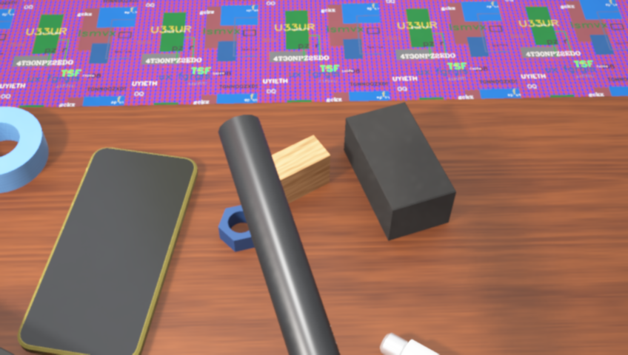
| deeper object, the nut near (231, 236) vs the point at (227, 155) | The nut near (231, 236). |
| depth of the box near (398, 171) | 20.7 inches. |
| est. distance the phone near (110, 256) to the nut near (231, 236) | 3.0 inches. |
| depth diff the point at (606, 74) - the point at (454, 180) | 49.3 inches. |
| the phone near (110, 256) depth value | 20.4 inches. |
